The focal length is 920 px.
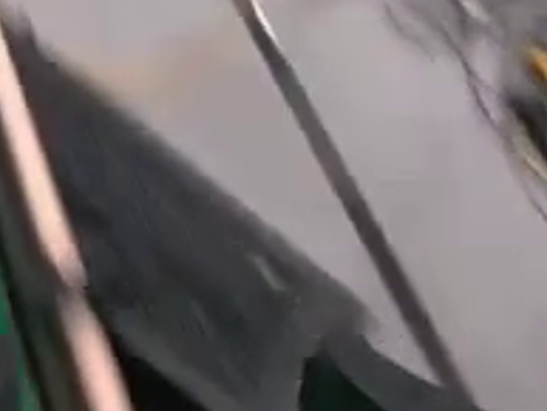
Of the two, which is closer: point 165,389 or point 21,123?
point 21,123

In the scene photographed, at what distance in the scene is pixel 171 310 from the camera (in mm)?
841

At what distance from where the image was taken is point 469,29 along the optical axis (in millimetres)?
2820

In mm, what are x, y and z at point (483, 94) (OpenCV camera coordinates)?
(542, -298, 2653)

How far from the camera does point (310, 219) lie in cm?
196.4

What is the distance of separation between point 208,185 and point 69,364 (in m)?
0.56

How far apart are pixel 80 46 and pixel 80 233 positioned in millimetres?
1111

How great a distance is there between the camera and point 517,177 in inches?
98.57

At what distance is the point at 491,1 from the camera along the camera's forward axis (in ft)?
9.85

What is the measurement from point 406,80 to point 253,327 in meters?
1.69

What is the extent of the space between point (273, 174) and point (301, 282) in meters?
1.04

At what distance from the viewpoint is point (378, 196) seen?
83.87 inches

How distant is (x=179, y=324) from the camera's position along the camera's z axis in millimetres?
837

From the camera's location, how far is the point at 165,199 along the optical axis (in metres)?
0.91

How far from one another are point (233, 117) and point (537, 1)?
5.031 feet

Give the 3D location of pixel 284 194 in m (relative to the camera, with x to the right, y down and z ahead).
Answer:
(0.013, -0.023, 1.959)

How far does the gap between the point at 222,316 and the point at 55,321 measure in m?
0.46

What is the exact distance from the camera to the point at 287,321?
2.974 feet

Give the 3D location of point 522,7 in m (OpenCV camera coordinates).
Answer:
(0.748, -0.618, 3.089)
